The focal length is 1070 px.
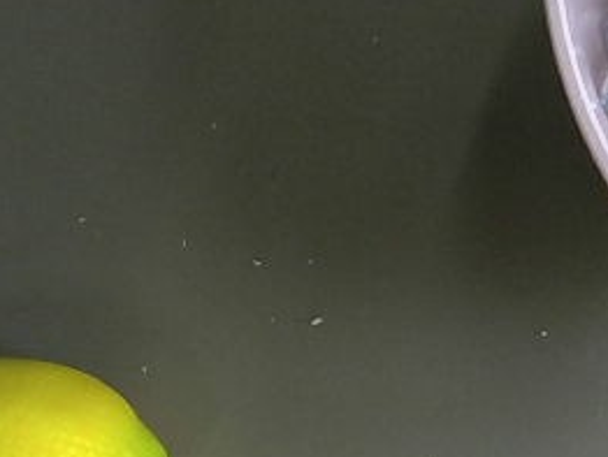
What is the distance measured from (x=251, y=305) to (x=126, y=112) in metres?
0.069

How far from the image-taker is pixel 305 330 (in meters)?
0.317

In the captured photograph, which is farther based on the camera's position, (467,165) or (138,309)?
(138,309)

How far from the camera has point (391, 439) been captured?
31.1 cm

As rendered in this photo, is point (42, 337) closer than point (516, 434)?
No

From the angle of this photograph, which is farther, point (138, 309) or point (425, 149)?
point (138, 309)

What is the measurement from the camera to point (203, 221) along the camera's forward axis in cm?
32.4

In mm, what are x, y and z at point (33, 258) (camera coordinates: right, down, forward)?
(-81, 9, 337)

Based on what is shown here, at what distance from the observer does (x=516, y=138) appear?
0.987 ft

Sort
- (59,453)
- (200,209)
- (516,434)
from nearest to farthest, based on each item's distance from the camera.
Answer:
(59,453) → (516,434) → (200,209)

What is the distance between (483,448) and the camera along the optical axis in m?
0.305

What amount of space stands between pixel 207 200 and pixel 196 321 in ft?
0.118

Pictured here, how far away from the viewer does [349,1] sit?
0.312m

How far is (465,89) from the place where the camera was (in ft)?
0.999

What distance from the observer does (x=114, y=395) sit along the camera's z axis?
1.005 feet

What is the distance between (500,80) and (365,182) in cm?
4.9

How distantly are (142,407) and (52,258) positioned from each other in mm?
52

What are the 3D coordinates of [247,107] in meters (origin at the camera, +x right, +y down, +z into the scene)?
(-0.016, -0.036, 0.320)

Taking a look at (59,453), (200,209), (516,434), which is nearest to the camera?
(59,453)

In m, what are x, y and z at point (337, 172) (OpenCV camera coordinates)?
(0.010, -0.016, 0.314)

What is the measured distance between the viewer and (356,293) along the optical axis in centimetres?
31.3

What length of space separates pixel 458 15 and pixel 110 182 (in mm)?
115
